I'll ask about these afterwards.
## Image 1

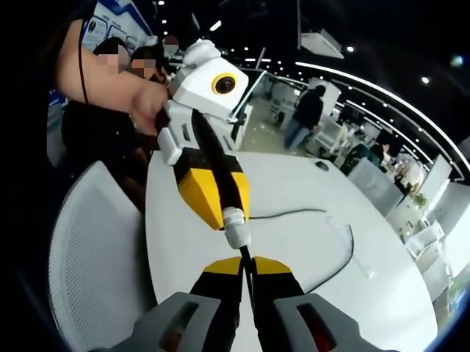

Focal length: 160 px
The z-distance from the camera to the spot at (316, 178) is 0.8 m.
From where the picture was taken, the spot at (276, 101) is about 4.4 m away.
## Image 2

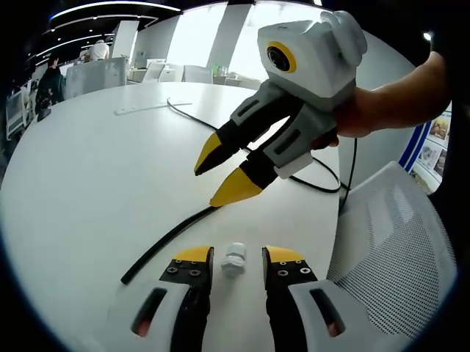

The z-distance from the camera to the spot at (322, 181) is 0.3 m.
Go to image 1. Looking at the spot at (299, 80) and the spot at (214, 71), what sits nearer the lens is the spot at (214, 71).
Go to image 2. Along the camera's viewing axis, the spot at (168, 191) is 0.2 m out.
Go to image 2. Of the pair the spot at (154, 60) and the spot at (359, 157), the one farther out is the spot at (154, 60).
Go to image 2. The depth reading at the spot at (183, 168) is 0.2 m.
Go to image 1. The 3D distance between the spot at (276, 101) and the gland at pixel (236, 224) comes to 5.2 m.
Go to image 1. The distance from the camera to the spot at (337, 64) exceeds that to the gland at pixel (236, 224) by 2.6 m.
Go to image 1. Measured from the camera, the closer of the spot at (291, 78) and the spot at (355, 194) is the spot at (355, 194).
